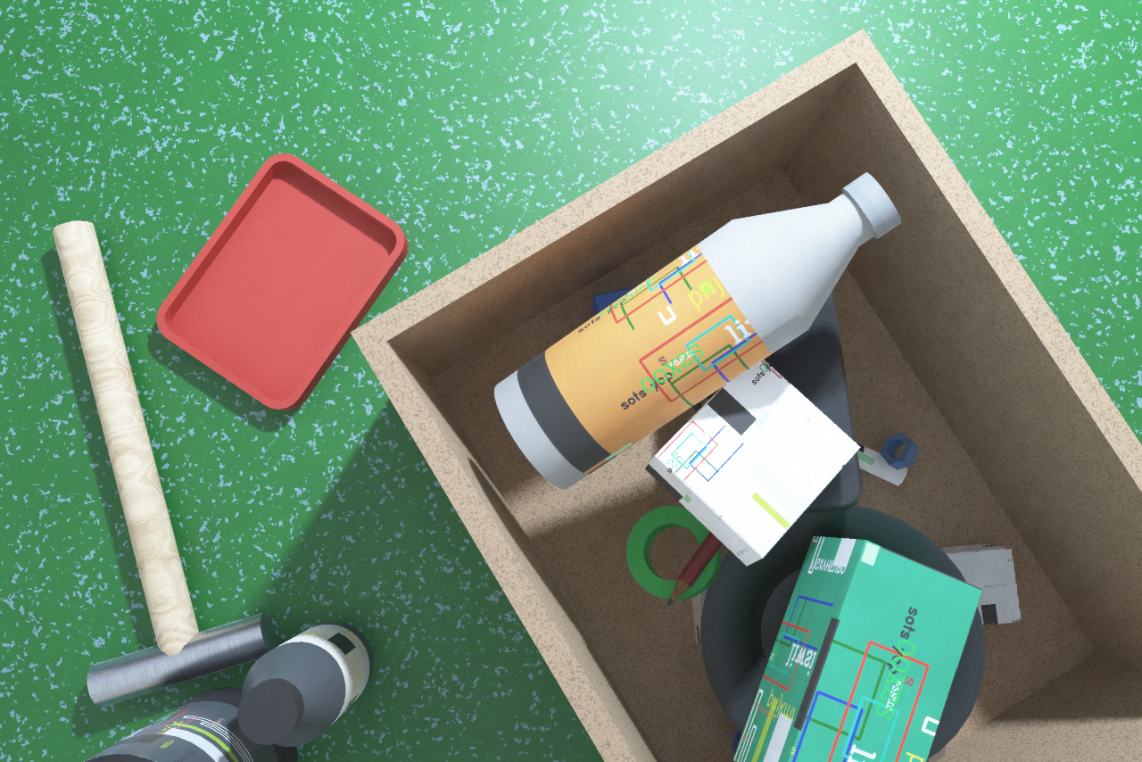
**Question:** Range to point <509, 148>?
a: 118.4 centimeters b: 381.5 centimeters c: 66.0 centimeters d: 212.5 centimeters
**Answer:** c: 66.0 centimeters

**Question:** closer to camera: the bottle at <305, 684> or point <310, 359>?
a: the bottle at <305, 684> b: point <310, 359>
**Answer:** a: the bottle at <305, 684>

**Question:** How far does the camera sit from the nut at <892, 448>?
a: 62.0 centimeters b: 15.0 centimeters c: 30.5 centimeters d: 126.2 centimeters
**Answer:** a: 62.0 centimeters

